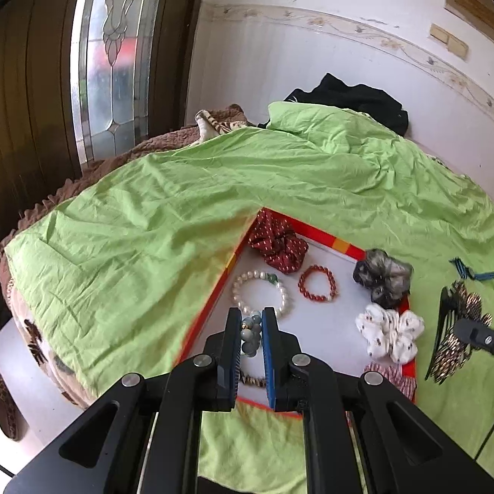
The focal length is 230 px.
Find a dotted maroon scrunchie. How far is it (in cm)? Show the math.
Pixel: (273, 237)
Endpoints: (253, 228), (304, 257)
Apparent size = sqrt((304 - 253)^2 + (257 - 228)^2) = 59 px
True size ≈ 7.8 cm
Distance from the camera = focal length * true size / apparent size = 230 * 7.8 / 59 = 30.4 cm
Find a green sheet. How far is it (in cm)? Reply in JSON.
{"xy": [115, 273], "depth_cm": 24.7}
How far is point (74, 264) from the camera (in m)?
0.240
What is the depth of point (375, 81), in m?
0.615
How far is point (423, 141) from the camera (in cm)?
66.5
